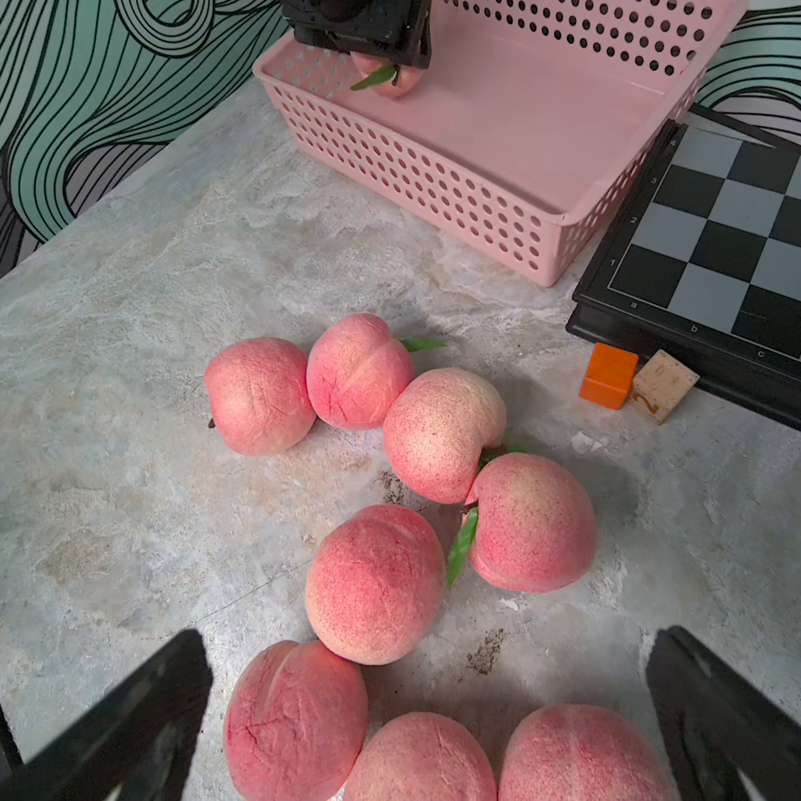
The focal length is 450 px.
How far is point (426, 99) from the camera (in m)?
0.454
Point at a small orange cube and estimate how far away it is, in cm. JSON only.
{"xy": [611, 368], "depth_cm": 30.0}
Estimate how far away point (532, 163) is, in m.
0.404
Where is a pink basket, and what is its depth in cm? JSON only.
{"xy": [513, 143], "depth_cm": 41.5}
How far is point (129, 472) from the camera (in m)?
0.361
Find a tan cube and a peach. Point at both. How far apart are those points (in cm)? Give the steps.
Tan cube: pixel (665, 379), depth: about 29.2 cm
Peach: pixel (296, 724), depth: about 21.3 cm
Gap in the image plane: about 26.8 cm
Depth gap = 29.2 - 21.3 = 7.9 cm
Distance = sqrt(gap in the image plane^2 + depth gap^2) = sqrt(26.8^2 + 7.9^2) = 27.9 cm
